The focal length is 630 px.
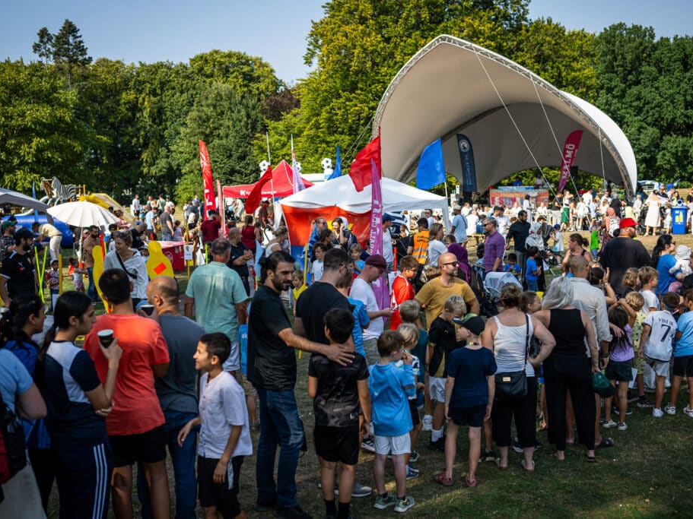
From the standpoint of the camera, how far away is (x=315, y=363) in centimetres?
422

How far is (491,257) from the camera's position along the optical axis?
11.8 metres

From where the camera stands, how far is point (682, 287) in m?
7.65

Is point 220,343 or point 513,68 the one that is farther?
point 513,68

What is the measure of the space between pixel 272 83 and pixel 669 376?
5510 cm

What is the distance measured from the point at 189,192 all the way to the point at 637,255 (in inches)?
1681

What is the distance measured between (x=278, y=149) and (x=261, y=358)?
131 ft

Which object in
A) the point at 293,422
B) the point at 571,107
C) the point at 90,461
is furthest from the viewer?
the point at 571,107

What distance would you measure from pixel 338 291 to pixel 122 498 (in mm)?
1974

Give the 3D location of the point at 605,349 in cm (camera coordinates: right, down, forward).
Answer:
(243, 84, 586)

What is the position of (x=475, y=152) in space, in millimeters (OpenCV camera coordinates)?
(5652, -4686, 27434)

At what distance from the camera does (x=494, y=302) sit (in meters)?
10.1

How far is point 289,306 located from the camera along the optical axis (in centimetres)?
1237

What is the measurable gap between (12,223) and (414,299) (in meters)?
12.3

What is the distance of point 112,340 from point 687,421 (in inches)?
224

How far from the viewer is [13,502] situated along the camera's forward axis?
325 centimetres

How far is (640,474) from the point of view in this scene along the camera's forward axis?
17.3ft

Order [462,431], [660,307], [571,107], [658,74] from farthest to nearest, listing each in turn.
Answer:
1. [658,74]
2. [571,107]
3. [660,307]
4. [462,431]

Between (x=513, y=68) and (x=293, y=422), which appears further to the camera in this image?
(x=513, y=68)

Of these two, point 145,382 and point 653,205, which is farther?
point 653,205

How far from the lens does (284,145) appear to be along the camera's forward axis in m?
42.5

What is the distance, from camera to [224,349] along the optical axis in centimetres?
394

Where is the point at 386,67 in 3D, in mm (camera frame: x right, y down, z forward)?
(1945, -9447, 30943)
